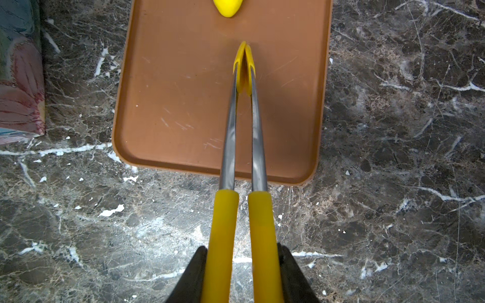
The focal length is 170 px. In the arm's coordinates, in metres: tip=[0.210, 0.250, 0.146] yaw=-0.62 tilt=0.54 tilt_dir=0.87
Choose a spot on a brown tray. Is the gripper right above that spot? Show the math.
Brown tray: at (182, 41)
Going straight down, the gripper lands at: (241, 253)
Offset right in the picture ≈ -0.076 m
Offset up in the picture ≈ 0.206 m
Picture right, in the arm's axes = (cos(yaw), sin(yaw)) = (cos(-0.62), sin(-0.62)) = (0.814, -0.581)
Picture up, in the arm's axes = (-sin(yaw), cos(yaw)) = (0.581, 0.814)
Move = offset right × picture right + offset up × picture up = -0.076 × (0.814, -0.581) + 0.206 × (0.581, 0.814) = (0.058, 0.212) m
New position = tip + move = (0.210, 0.250) + (0.058, 0.212) = (0.268, 0.462) m
Length of the move = √(0.058² + 0.212²) = 0.220 m
Lined up (within 0.02 m)? 0.220 ≥ 0.02, so no
